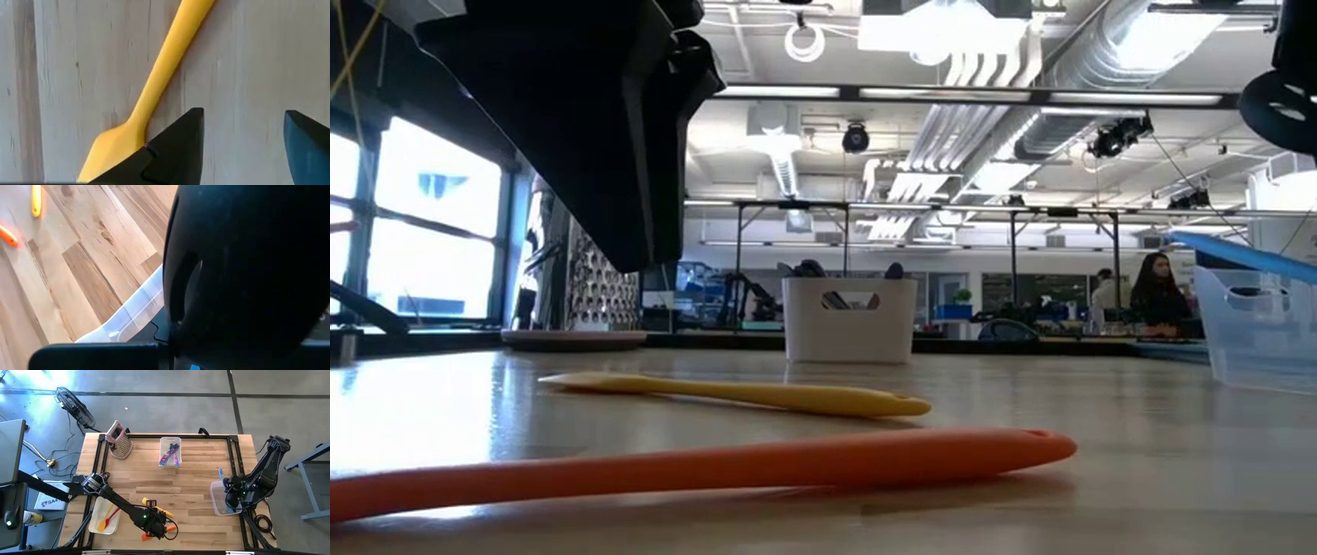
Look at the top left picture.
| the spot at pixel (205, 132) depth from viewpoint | 17.0 centimetres |
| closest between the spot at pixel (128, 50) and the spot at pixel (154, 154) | The spot at pixel (154, 154) |
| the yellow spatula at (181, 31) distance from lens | 15.8 centimetres |
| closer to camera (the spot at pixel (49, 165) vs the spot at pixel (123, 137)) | The spot at pixel (123, 137) |
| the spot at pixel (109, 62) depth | 18.6 centimetres |
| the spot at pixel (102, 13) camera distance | 18.2 centimetres |
